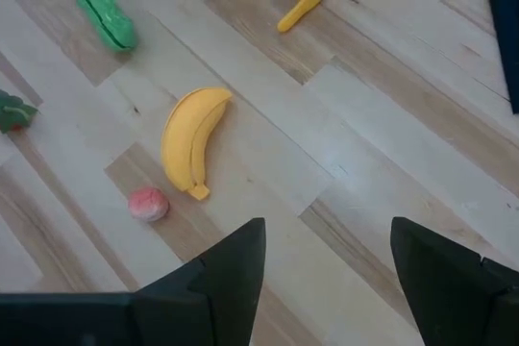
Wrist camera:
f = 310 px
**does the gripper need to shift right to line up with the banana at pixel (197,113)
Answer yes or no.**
No.

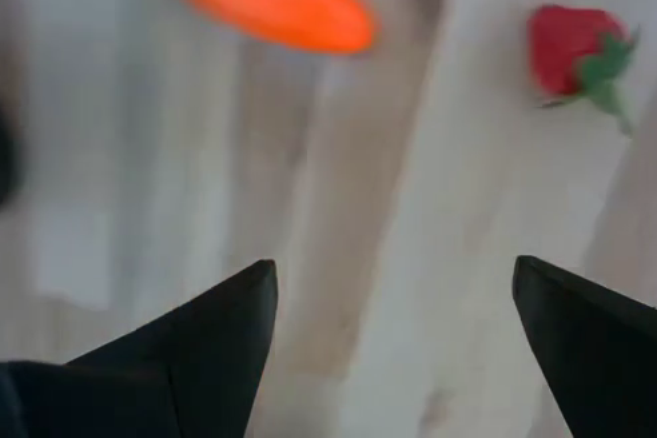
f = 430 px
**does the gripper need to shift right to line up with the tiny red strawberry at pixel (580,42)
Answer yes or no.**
Yes.

